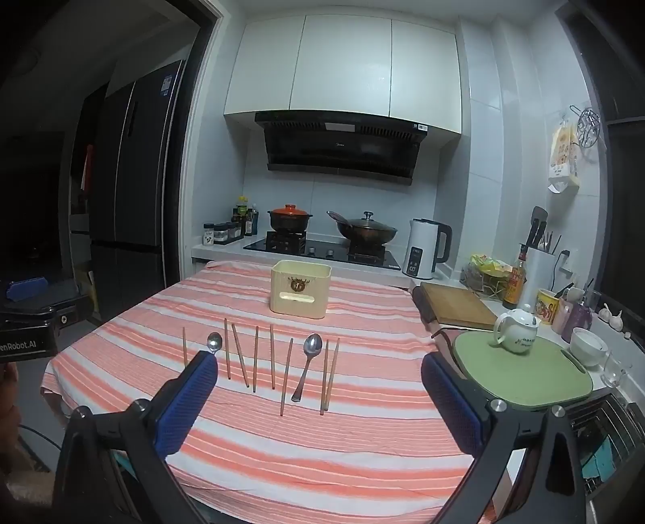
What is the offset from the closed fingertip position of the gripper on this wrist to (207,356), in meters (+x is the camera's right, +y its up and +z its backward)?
(-0.050, 0.002, 0.030)

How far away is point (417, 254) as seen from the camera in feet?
3.134

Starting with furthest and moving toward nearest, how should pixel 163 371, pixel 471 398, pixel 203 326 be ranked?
pixel 203 326
pixel 163 371
pixel 471 398

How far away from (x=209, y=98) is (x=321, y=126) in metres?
0.621

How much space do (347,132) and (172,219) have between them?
1009mm

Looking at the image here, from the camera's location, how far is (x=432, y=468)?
251 millimetres

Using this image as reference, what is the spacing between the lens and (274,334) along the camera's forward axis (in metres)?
0.586

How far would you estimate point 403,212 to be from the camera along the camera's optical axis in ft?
4.781

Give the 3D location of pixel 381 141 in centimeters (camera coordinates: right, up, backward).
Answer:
(34.8, 75.3, -117.4)

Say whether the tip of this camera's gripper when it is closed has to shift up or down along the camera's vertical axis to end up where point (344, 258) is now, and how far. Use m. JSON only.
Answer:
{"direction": "up", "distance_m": 0.133}

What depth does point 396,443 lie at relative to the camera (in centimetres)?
30.4

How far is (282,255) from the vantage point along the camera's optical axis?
3.654 ft

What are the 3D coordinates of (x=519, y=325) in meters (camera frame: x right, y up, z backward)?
(0.440, -0.102, -0.401)

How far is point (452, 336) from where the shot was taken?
0.512 m

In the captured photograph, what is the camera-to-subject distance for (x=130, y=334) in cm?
46.7

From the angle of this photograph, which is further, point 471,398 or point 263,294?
point 263,294

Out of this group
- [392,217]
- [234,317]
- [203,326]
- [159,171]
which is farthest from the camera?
[392,217]

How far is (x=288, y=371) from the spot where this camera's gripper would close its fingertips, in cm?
37.0

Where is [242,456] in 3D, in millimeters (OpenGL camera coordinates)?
(-102, -238, -258)

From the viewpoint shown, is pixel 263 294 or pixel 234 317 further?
pixel 263 294

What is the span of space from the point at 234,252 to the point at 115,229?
0.865m

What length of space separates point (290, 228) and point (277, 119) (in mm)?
596

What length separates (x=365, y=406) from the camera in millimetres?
386

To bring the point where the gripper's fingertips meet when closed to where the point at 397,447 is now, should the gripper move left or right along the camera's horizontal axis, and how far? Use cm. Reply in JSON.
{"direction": "right", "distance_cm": 11.8}

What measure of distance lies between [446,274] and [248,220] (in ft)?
3.911

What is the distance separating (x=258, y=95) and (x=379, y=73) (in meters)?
0.642

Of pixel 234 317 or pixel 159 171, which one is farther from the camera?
pixel 159 171
